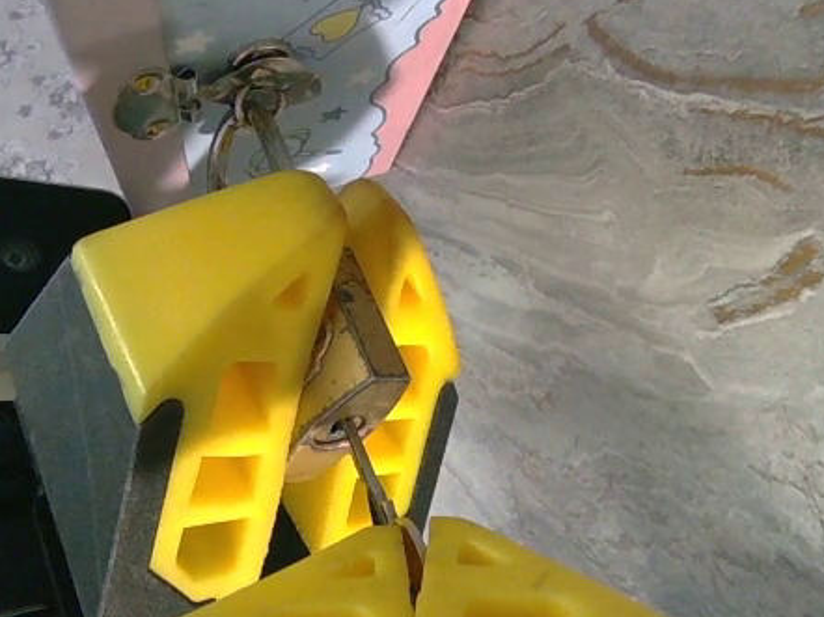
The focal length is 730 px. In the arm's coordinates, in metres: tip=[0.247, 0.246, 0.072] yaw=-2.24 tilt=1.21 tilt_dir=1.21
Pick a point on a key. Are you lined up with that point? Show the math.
Key: at (370, 485)
Where the gripper would land if lowered vertically: (756, 426)
Error right in the picture ≈ -0.015 m
Error up in the picture ≈ -0.005 m
Picture right, in the arm's axes = (cos(yaw), sin(yaw)) = (cos(-2.24), sin(-2.24)) = (-0.620, -0.784)
Picture up, in the arm's axes = (-sin(yaw), cos(yaw)) = (0.784, -0.620)
Move = error right · picture right + error up · picture up = -0.015 · (-0.620, -0.784) + (-0.005) · (0.784, -0.620) = (0.005, 0.015) m
New position = tip + move = (0.247, 0.246) + (0.005, 0.015) = (0.252, 0.261) m
Distance to move = √(0.005² + 0.015²) = 0.016 m
Lined up (within 0.02 m)? 0.016 < 0.02, so yes
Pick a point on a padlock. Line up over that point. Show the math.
Padlock: at (349, 360)
Where the gripper would land if lowered vertically: (756, 426)
Error right in the picture ≈ -0.029 m
Error up in the picture ≈ 0.009 m
Picture right, in the arm's axes = (cos(yaw), sin(yaw)) = (cos(-2.24), sin(-2.24)) = (-0.620, -0.784)
Picture up, in the arm's axes = (-sin(yaw), cos(yaw)) = (0.784, -0.620)
Move = error right · picture right + error up · picture up = -0.029 · (-0.620, -0.784) + 0.009 · (0.784, -0.620) = (0.025, 0.017) m
New position = tip + move = (0.247, 0.246) + (0.025, 0.017) = (0.272, 0.263) m
Distance to move = √(0.025² + 0.017²) = 0.030 m
Lined up before moving (within 0.02 m)? 0.030 ≥ 0.02, so no
